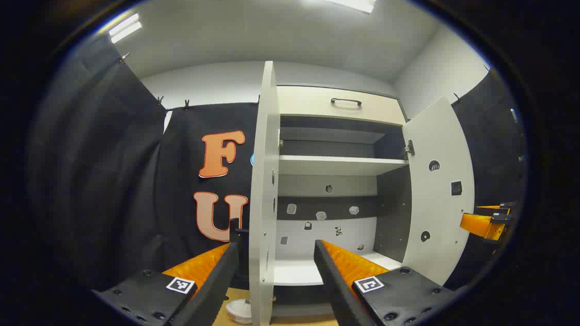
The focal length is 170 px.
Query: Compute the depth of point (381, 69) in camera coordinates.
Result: Seen from the camera, point (381, 69) lies at a depth of 76.5 in.
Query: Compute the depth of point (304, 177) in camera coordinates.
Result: Seen from the camera, point (304, 177) lies at a depth of 29.1 in.
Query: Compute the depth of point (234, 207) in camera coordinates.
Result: Seen from the camera, point (234, 207) lies at a depth of 32.8 in.
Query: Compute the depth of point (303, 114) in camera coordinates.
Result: Seen from the camera, point (303, 114) lies at a depth of 22.4 in.
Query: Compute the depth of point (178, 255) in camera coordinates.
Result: Seen from the camera, point (178, 255) lies at a depth of 27.7 in.
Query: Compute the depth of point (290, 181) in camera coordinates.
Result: Seen from the camera, point (290, 181) lies at a depth of 28.9 in.
